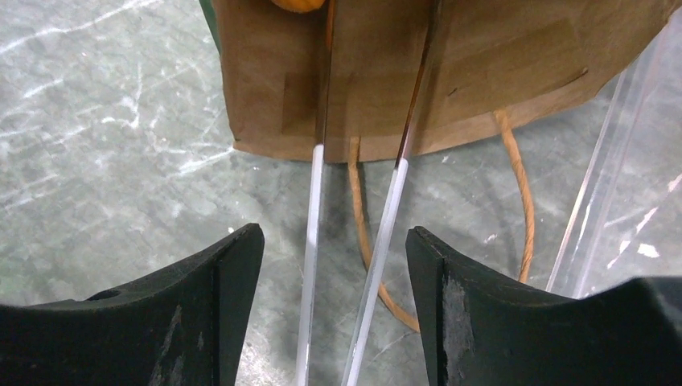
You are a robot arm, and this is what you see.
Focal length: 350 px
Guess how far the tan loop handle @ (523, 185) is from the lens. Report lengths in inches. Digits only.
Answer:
7.1
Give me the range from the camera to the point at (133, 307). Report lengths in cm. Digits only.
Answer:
6.5
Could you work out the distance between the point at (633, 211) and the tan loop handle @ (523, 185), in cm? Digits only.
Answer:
5.4
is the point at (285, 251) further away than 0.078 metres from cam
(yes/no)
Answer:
yes
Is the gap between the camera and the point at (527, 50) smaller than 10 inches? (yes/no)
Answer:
yes
